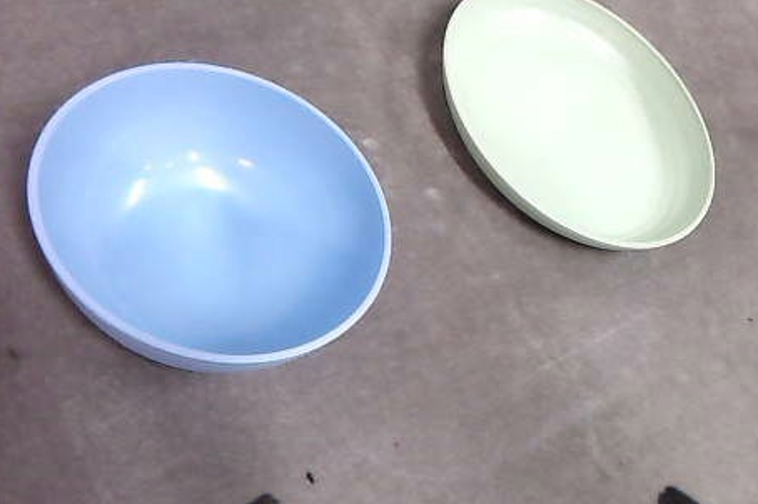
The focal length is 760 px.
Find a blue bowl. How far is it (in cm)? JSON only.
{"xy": [209, 214], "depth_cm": 34.0}
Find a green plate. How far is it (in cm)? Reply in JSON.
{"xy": [576, 110], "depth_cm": 50.3}
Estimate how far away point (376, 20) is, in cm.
45.8
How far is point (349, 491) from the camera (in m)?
0.330
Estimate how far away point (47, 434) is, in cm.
28.7
